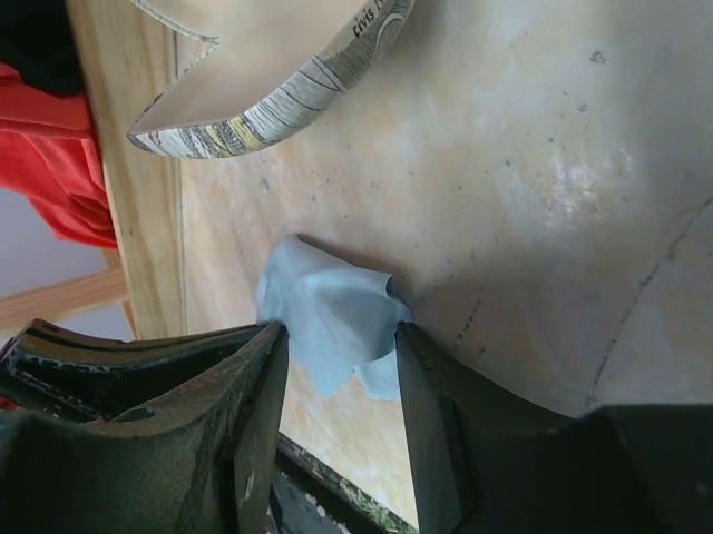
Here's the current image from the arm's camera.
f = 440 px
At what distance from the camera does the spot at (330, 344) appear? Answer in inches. 7.3 in
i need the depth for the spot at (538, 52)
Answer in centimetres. 8.7 cm
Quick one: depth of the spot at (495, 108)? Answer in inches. 3.9 in
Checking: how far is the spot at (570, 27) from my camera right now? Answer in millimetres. 81 mm
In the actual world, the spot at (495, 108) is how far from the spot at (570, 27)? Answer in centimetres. 2.2 cm
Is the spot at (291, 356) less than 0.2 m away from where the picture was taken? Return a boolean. False
